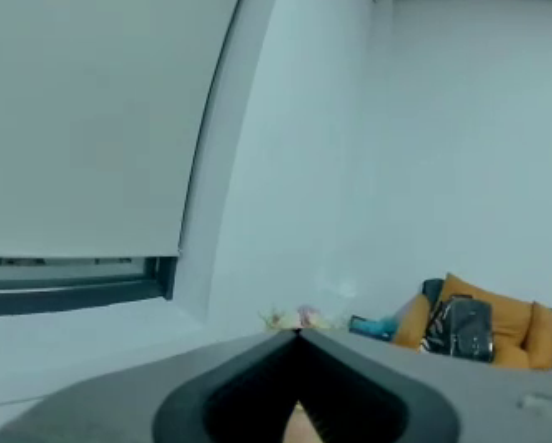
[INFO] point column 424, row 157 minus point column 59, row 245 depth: 75 centimeters
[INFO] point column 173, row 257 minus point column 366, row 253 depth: -56 centimeters
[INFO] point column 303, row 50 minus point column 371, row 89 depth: -57 centimeters
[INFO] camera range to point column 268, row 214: 106 centimeters
